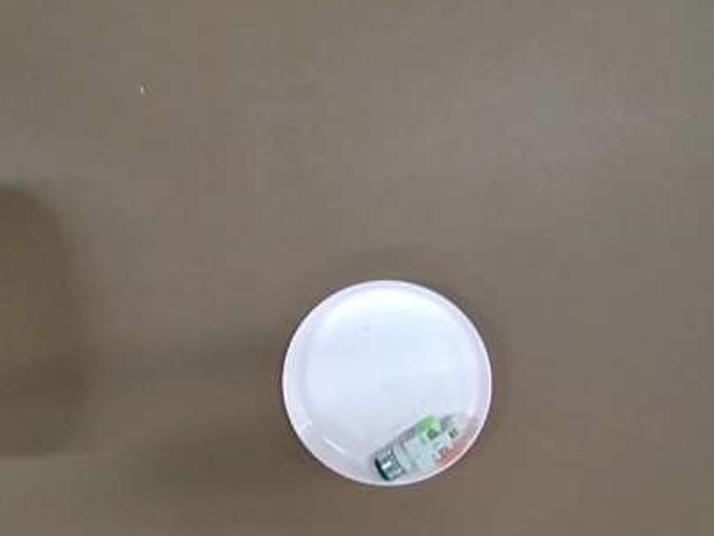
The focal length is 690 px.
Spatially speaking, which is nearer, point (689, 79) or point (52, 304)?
point (689, 79)

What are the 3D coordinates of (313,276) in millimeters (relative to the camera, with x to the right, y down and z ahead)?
(-39, 8, 622)

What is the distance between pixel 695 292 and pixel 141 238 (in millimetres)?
492

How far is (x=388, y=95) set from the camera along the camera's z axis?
0.60 meters

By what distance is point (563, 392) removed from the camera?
608 mm

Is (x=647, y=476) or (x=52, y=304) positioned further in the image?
(x=52, y=304)

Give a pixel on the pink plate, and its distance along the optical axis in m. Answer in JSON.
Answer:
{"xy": [388, 377], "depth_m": 0.619}

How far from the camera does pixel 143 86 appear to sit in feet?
2.04

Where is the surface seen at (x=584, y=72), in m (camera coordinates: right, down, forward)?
(0.191, -0.163, 0.587)

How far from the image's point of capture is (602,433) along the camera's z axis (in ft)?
1.99

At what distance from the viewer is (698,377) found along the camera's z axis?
596mm

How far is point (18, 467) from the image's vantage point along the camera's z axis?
2.167ft

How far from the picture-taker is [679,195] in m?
0.59

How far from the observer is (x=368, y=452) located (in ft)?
2.04

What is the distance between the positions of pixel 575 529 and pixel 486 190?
322 mm

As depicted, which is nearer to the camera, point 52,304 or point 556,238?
point 556,238

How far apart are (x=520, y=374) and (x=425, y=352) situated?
0.285 feet

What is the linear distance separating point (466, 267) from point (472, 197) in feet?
0.20
